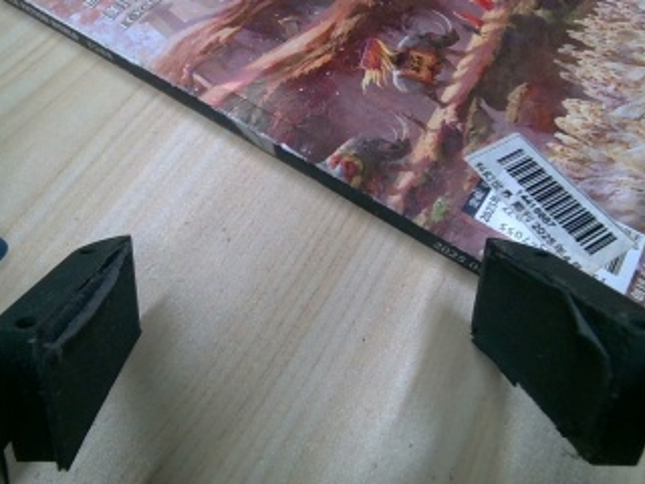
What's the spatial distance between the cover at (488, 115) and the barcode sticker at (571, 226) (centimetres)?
4.4 cm
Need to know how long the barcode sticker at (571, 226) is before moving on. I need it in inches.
1.8 in
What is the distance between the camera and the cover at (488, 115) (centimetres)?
14.3 cm
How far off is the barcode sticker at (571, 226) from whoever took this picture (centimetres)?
12.5 cm
